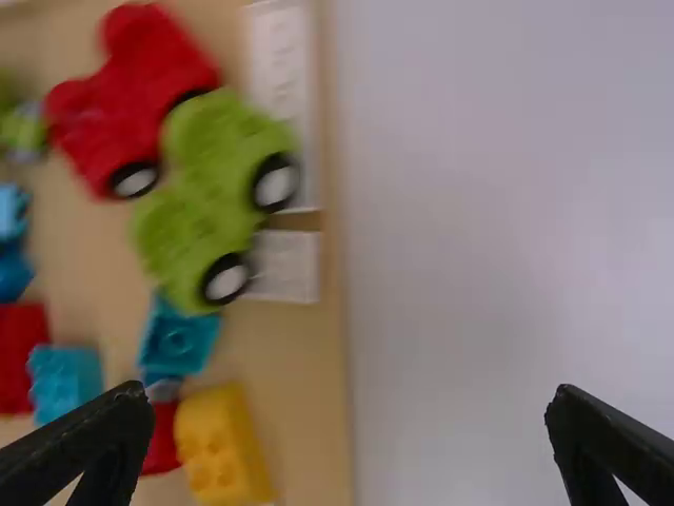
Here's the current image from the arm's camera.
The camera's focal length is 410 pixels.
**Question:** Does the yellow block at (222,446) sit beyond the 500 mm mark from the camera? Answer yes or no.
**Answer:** No

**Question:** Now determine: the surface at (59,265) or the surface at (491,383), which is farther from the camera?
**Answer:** The surface at (59,265)

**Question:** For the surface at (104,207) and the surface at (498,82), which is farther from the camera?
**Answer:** The surface at (104,207)

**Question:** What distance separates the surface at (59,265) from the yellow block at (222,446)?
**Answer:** Approx. 154 mm

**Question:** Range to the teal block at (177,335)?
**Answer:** Approx. 203 mm

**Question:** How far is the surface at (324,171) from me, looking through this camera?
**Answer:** Approx. 186 mm

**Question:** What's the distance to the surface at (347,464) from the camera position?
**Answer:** Approx. 199 mm

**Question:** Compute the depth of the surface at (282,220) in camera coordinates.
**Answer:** Approx. 195 mm

